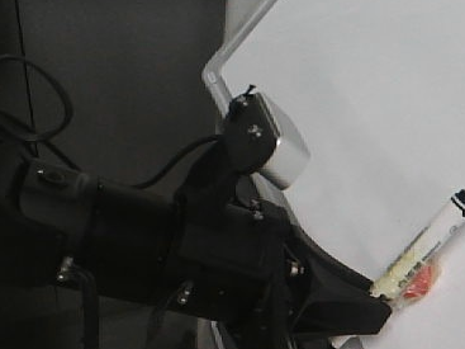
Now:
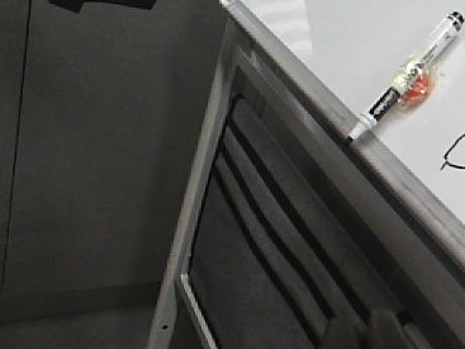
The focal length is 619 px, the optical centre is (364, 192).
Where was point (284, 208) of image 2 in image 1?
hidden
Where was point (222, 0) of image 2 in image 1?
[204, 72]
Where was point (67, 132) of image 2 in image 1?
[90, 164]
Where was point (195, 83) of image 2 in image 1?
hidden
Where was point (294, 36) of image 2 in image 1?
hidden
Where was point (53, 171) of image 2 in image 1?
hidden
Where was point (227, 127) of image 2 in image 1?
hidden
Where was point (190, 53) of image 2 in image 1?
hidden
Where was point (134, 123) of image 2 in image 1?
[158, 146]
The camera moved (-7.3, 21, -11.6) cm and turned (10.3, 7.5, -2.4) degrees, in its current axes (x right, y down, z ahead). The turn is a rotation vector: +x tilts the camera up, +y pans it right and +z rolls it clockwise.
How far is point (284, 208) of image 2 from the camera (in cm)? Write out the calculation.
Match in image 1: hidden, so can't triangulate
Depth by eye ≈ 66.5 cm
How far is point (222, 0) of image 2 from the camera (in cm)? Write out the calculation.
Match in image 1: (204, 72)
Lens distortion: small
Corrected for the turn = (204, 72) rotated by (-10.3, -7.5, 2.4) degrees = (121, 174)
Disparity in y = 174 - 0 = 174 px
Pixels from centre = 174 - 192 = -18 px
Depth = (focal length × move down - pixels from centre × move ahead) / disparity = (619 × 21 - (-18) × (-11.6)) / 174 = (12999 - 208.8) / 174 = 12790.2 / 174 = 73.5 cm
